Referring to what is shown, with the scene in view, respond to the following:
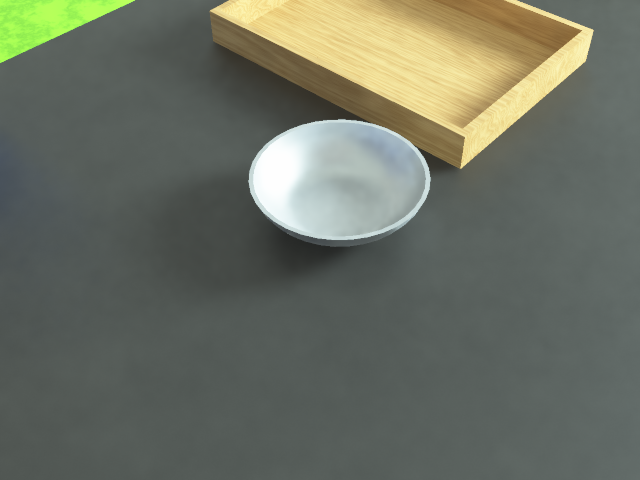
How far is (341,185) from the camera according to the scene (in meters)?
0.566

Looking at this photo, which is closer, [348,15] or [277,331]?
[277,331]

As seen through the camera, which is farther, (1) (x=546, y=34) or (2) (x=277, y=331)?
(1) (x=546, y=34)

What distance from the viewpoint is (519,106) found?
61.2 centimetres

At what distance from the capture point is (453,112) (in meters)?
0.624

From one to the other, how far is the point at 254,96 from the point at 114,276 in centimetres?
20.5

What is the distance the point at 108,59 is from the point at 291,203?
0.242m

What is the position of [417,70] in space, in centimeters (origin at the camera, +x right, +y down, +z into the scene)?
(7.9, -13.8, 66.4)

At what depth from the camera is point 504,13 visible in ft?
2.284

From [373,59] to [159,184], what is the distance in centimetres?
21.6

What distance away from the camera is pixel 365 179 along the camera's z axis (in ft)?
1.870

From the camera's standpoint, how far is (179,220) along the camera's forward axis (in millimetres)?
550

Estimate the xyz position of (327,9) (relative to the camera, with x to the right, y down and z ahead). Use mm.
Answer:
(7, -206, 732)

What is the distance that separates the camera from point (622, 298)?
0.497m

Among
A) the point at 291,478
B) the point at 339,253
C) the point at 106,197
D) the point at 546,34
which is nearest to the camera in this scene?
the point at 291,478

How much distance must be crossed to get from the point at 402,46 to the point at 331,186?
0.612ft

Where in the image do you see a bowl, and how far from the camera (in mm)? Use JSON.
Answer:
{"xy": [339, 182], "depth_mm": 568}

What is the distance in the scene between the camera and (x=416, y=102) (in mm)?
633
